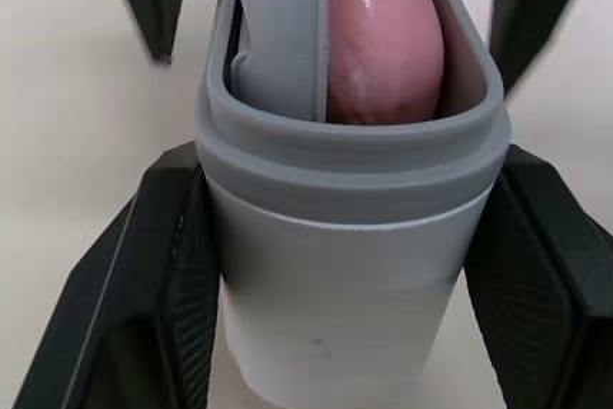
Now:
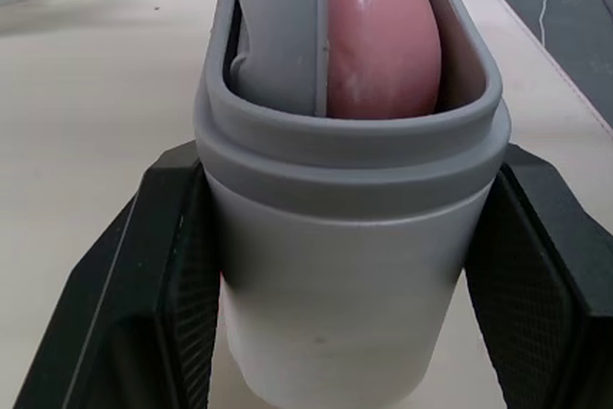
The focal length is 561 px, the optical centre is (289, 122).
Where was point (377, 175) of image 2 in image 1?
moved
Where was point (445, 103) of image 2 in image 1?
on the gripper
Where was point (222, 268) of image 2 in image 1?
on the gripper
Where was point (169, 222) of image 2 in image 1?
on the gripper
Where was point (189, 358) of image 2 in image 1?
on the gripper
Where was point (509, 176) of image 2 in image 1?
on the gripper
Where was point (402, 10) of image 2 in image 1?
on the gripper
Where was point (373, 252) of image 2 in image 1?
on the gripper
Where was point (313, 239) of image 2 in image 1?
on the gripper
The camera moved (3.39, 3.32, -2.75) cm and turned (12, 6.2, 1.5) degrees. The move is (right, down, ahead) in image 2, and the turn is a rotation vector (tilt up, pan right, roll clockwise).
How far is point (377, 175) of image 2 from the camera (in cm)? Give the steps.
In image 1: it moved, so can't triangulate
Depth ≈ 6.4 cm
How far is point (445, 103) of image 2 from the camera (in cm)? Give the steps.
In image 1: it moves with the camera, so can't triangulate
Depth ≈ 8.3 cm
